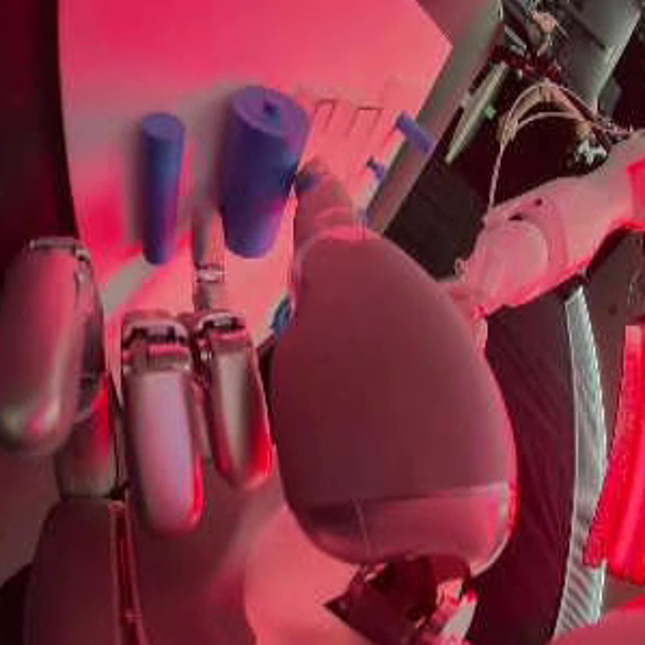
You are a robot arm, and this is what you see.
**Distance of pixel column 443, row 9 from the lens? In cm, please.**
19.0

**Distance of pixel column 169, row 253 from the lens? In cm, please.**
10.1

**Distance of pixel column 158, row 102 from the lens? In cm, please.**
7.4

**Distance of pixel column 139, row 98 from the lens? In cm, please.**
6.7

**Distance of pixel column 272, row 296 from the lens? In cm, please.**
30.9

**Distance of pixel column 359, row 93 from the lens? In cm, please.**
17.5

